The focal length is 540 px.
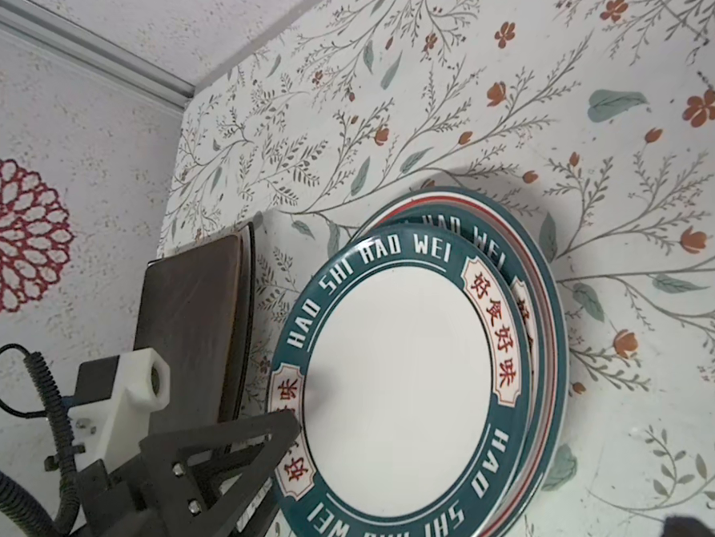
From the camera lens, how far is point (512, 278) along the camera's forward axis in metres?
0.269

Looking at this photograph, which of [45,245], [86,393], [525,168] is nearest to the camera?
[525,168]

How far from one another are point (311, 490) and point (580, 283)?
197 millimetres

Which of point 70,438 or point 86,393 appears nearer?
point 70,438

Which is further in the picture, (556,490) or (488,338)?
(488,338)

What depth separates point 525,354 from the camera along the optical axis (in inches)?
9.85

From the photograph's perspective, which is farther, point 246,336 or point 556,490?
point 246,336

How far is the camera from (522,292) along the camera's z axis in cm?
25.8

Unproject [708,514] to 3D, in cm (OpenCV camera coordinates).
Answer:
(14.0, 9.1, 20.3)

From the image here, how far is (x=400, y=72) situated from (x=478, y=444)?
0.879ft

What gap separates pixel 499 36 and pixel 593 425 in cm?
23.5

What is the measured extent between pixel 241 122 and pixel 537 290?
43.9 cm

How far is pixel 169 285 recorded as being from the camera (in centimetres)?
56.4

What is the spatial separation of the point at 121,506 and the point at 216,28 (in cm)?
54.8

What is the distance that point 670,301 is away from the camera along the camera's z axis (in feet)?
0.753

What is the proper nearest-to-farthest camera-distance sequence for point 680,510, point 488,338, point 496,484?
point 680,510, point 496,484, point 488,338

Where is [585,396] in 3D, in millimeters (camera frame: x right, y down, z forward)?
(111, 57, 251)

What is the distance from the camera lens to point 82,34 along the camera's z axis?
2.300 feet

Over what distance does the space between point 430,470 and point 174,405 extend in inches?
11.38

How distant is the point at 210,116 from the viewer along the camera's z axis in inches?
26.31

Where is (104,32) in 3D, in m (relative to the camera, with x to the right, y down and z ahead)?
(-0.312, -0.278, 0.698)

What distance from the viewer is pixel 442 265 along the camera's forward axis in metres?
0.312

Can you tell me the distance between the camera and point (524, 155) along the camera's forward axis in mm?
307
